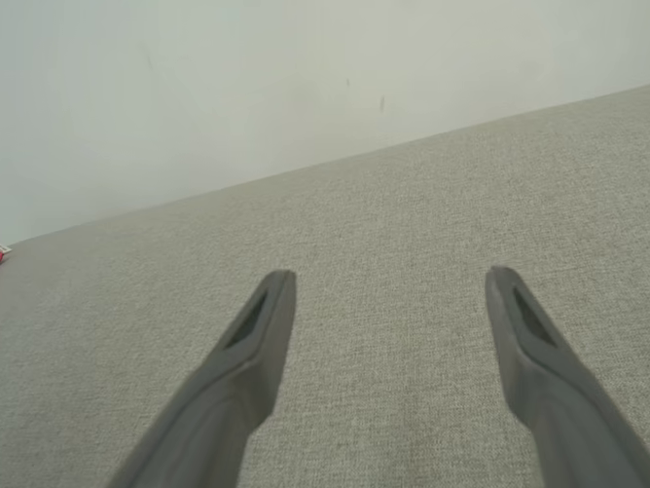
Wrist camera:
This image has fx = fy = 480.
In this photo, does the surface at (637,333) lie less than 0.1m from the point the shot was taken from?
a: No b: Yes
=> a
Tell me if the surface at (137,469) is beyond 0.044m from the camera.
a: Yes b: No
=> a
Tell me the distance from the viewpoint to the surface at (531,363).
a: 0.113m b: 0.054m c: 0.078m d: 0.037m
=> c
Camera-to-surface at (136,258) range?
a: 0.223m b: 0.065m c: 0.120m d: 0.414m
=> d
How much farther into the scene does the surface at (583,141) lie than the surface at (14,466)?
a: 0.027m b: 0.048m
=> b
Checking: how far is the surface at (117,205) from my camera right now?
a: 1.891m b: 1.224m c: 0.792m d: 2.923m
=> c
